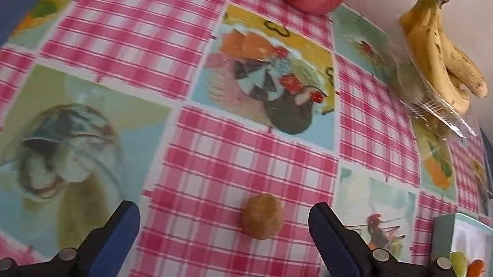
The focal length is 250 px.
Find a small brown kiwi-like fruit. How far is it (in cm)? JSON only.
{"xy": [261, 217], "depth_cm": 12.9}
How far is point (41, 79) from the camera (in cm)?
13.8
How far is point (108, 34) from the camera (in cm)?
16.2
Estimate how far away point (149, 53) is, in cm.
16.5
